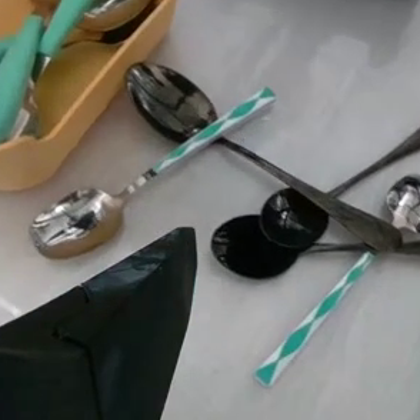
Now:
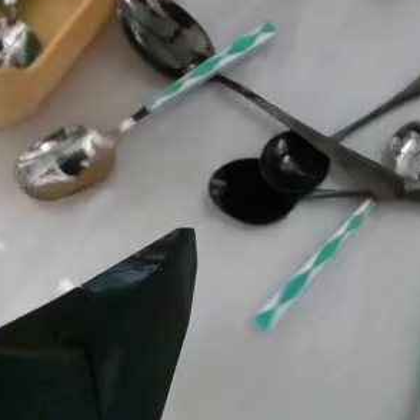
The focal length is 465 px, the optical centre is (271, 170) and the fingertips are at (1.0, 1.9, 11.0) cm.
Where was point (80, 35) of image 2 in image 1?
[94, 105]
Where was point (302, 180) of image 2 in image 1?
[300, 235]
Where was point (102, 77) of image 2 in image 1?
[113, 144]
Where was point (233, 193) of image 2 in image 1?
[235, 249]
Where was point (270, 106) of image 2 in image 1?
[269, 165]
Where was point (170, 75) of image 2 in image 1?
[176, 139]
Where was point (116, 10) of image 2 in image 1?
[126, 83]
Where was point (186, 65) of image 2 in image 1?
[189, 129]
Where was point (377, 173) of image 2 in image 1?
[375, 226]
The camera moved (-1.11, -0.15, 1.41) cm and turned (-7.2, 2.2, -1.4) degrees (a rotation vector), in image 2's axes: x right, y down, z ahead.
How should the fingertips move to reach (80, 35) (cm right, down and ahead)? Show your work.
Same point in image 1: (94, 105)
Lens distortion: small
Without the rotation = (94, 105) rotated by (7.2, -2.2, 1.4) degrees = (71, 38)
Shift in x = 71 - 80 = -9 px, too small to triangulate
Depth ~ 24.4 cm
Right of the camera = (x - centre x) * depth / focal length = (80 - 271) * 24.4 / 465 = -10.0 cm
Down from the camera = (y - centre y) * depth / focal length = (35 - 170) * 24.4 / 465 = -7.1 cm
From the fingertips = (right, down, depth) - fingertips = (-10.0, -7.1, 24.4) - (1.0, 1.9, 11.0) = (-11.0, -9.0, 13.4) cm
Between the fingers? no
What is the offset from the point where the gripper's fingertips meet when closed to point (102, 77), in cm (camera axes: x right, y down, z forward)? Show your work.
Same point in image 1: (113, 144)
Lens distortion: small
Without the rotation = (113, 144) rotated by (7.2, -2.2, 1.4) degrees = (92, 80)
Shift in x = 92 - 102 = -10 px
Pixels from centre = 92 - 271 = -179 px
Depth = (focal length * move right - pixels from centre * move ahead) / shift = (465 * (-1.11) - (-179) * 1.41) / (-10) = (-516.15 - (-252.39)) / (-10) = -263.76 / (-10) = 26.4 cm
Right of the camera = (x - centre x) * depth / focal length = (102 - 271) * 26.4 / 465 = -9.6 cm
Down from the camera = (y - centre y) * depth / focal length = (77 - 170) * 26.4 / 465 = -5.3 cm
From the fingertips = (right, down, depth) - fingertips = (-9.6, -5.3, 26.4) - (1.0, 1.9, 11.0) = (-10.6, -7.2, 15.4) cm
Between the fingers? no
